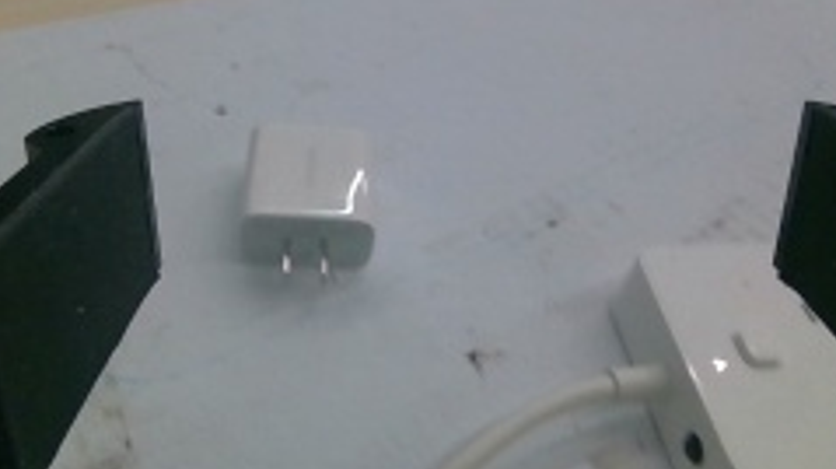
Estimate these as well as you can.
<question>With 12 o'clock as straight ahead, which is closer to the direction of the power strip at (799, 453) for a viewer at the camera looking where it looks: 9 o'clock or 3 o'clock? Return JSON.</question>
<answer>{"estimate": "3 o'clock"}</answer>
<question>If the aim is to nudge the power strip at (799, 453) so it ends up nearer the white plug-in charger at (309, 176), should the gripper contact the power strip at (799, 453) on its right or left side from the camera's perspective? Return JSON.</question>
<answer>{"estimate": "right"}</answer>
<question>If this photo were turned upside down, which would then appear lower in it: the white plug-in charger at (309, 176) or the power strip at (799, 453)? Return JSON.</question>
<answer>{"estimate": "the white plug-in charger"}</answer>
